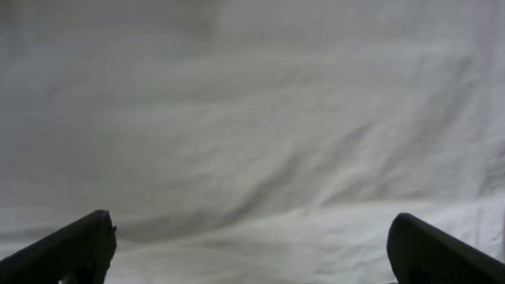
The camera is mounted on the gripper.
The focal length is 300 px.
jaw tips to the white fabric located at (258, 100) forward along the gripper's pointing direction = 4 in
